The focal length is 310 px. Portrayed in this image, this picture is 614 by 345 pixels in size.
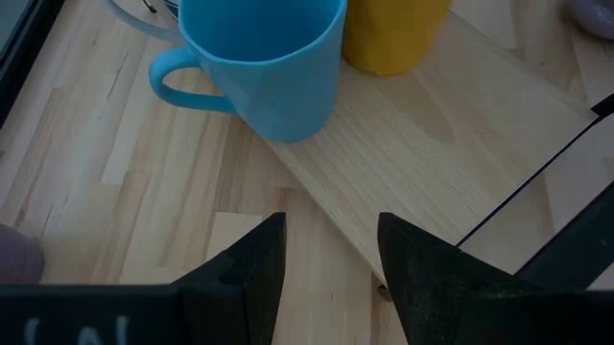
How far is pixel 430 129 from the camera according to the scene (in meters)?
0.213

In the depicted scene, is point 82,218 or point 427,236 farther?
point 82,218

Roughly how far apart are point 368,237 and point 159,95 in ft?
0.488

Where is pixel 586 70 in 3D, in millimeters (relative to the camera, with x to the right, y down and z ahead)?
(244, -92, 271)

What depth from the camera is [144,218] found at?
0.867 feet

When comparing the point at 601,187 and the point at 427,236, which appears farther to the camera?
the point at 601,187

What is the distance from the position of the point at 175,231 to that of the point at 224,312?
236mm

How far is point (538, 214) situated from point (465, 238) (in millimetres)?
91

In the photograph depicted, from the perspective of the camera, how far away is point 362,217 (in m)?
0.196

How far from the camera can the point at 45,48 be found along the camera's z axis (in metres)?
0.352

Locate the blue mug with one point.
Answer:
(263, 62)

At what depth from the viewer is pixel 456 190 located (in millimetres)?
197

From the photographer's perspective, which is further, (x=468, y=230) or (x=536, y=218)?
(x=536, y=218)

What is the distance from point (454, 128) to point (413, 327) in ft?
0.546

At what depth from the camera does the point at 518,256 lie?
224 millimetres

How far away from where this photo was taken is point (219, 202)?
26.4 cm

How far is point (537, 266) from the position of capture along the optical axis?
219 millimetres

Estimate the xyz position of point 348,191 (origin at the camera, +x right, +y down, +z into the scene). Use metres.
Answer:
(0.026, 0.010, 0.202)
